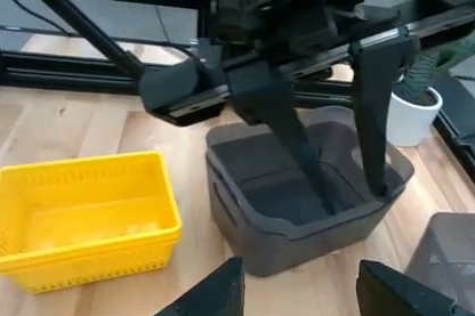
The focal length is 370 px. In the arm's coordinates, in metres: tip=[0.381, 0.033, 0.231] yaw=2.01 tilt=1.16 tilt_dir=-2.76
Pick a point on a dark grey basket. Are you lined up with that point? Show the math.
Dark grey basket: pixel (302, 211)
Spot straight below the gripper: below the image
Gap right in the image ≈ 0.062 m
Gap up in the image ≈ 0.266 m
Image right, in the arm's axes = (cos(yaw), sin(yaw)) = (cos(2.01), sin(2.01)) = (-0.425, 0.905)
Image up, in the arm's axes = (-sin(yaw), cos(yaw)) = (-0.905, -0.425)
Move = gap right · image right + gap up · image up = 0.062 · (-0.425, 0.905) + 0.266 · (-0.905, -0.425) = (-0.267, -0.057) m
Target = tip + move = (0.381, 0.033) + (-0.267, -0.057) = (0.114, -0.024) m
Distance to move = √((-0.267)² + (-0.057)²) = 0.273 m
Lined up (within 0.02 m)? 0.273 ≥ 0.02, so no
